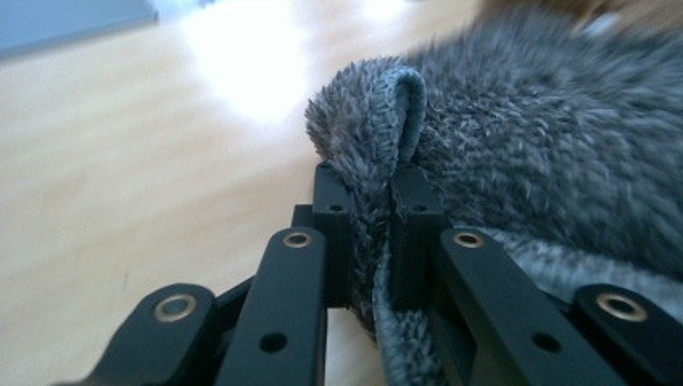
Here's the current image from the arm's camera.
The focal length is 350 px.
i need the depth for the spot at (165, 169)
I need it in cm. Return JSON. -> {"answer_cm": 24.9}
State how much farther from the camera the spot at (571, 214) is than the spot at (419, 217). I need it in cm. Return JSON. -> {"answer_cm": 3.0}
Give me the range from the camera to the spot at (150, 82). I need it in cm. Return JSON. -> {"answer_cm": 30.9}
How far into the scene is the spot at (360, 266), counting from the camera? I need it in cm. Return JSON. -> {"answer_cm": 9.3}
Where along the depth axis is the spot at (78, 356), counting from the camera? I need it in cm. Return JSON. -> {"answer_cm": 17.5}
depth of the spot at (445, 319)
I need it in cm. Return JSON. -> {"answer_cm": 7.5}
